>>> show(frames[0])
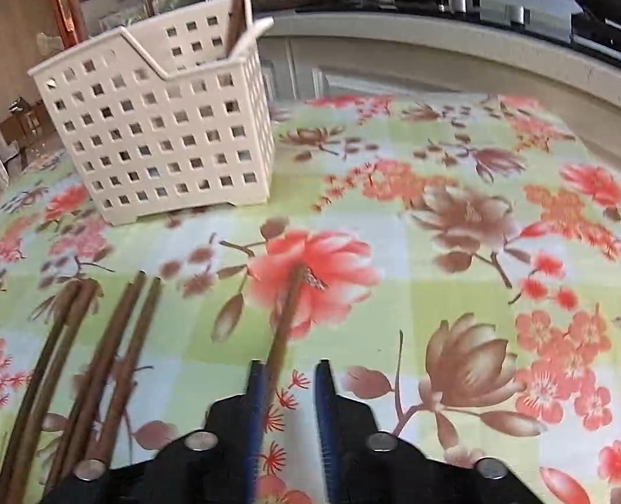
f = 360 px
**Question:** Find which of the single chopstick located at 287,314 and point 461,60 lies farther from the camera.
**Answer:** point 461,60

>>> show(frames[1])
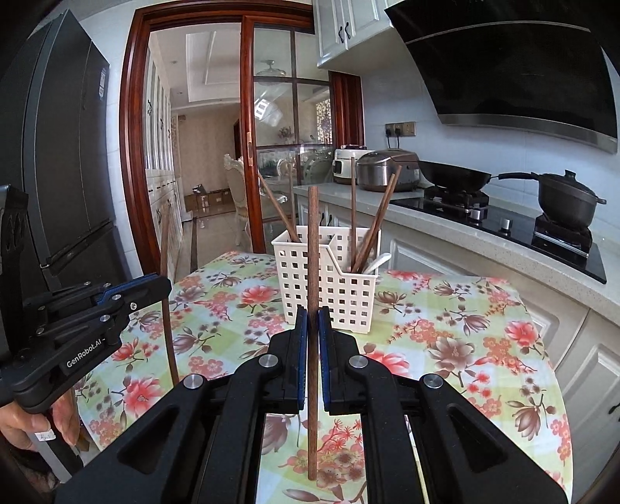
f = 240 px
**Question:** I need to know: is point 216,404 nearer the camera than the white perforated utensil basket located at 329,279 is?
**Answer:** yes

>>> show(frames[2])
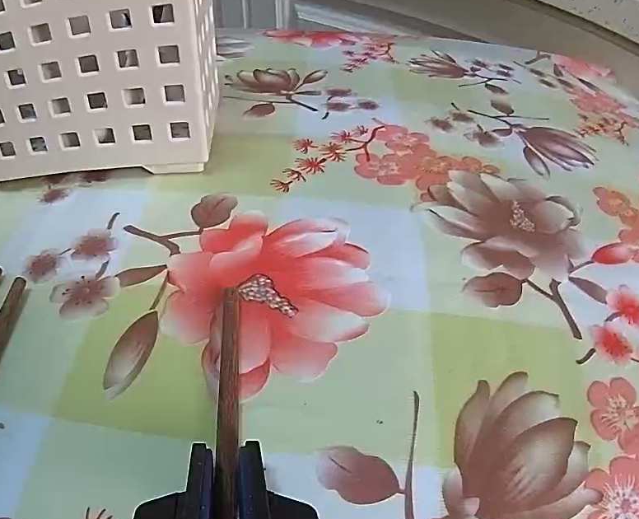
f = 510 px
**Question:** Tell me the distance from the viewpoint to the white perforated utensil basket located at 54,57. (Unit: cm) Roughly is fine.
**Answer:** roughly 18 centimeters

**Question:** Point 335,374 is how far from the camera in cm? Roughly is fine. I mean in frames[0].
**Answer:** roughly 16 centimeters

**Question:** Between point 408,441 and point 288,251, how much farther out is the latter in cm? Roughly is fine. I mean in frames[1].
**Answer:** roughly 29 centimeters

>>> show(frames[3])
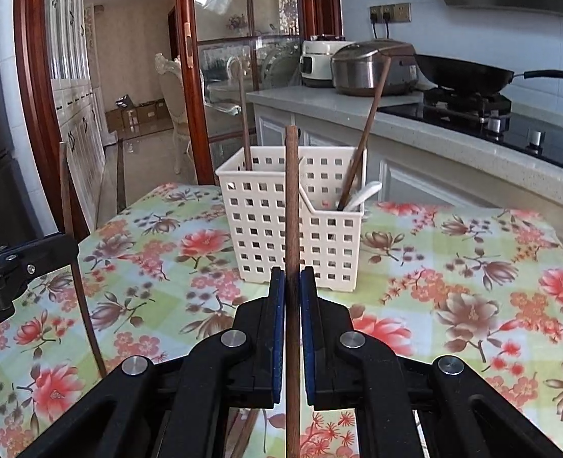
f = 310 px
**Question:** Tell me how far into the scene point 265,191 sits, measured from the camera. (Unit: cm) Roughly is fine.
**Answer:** roughly 31 centimeters

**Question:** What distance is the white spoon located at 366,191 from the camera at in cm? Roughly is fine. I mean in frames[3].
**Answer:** roughly 31 centimeters

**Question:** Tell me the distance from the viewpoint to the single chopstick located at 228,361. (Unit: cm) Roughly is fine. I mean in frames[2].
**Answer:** roughly 15 centimeters

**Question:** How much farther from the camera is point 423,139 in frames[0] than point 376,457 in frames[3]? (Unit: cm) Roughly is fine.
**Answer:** 27 centimeters

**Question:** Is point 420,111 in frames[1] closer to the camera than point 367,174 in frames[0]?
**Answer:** no

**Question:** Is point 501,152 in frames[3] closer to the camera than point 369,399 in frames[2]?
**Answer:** no

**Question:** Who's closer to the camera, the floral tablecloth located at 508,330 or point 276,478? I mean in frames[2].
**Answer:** point 276,478

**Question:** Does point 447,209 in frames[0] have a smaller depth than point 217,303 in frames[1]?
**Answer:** yes

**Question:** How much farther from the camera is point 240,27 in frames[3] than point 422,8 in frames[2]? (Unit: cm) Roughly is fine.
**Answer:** 85 centimeters

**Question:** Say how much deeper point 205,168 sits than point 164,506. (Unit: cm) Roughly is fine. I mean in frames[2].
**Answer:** roughly 15 centimeters

